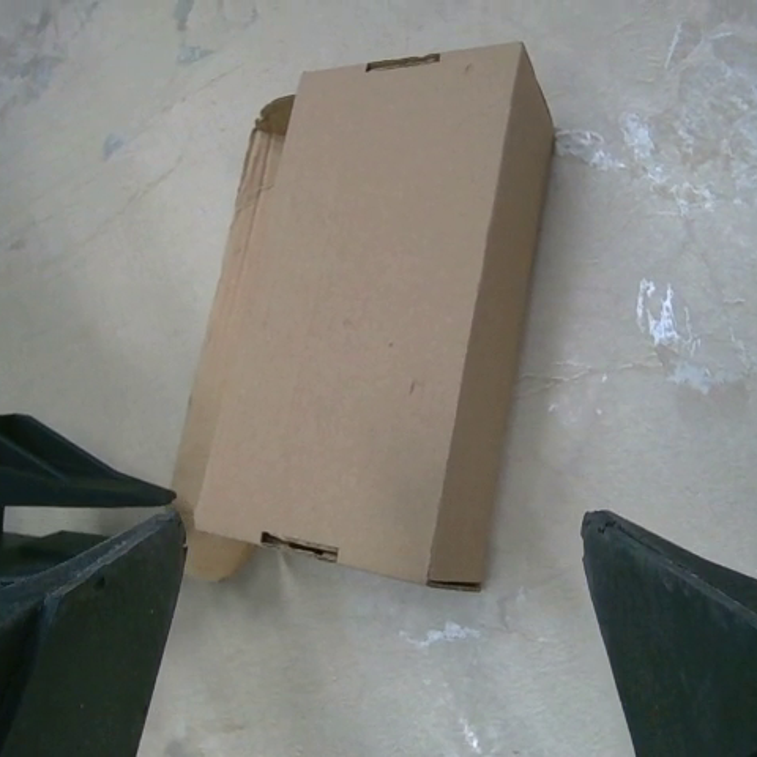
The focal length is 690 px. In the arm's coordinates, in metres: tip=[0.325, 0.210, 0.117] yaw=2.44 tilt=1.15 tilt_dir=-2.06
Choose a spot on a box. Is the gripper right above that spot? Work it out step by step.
Box: at (363, 355)
Where the gripper would land: (516, 589)
Offset right in the image ≈ -0.030 m
Offset up in the image ≈ 0.071 m
Image right, in the arm's axes = (cos(yaw), sin(yaw)) = (cos(2.44), sin(2.44)) = (-0.764, 0.645)
Image up, in the arm's axes = (-sin(yaw), cos(yaw)) = (-0.645, -0.764)
Move = offset right × image right + offset up × image up = -0.030 × (-0.764, 0.645) + 0.071 × (-0.645, -0.764) = (-0.023, -0.074) m
New position = tip + move = (0.325, 0.210) + (-0.023, -0.074) = (0.302, 0.136) m
Distance to move = √((-0.023)² + (-0.074)²) = 0.077 m
Lined up (within 0.02 m)? 0.077 ≥ 0.02, so no
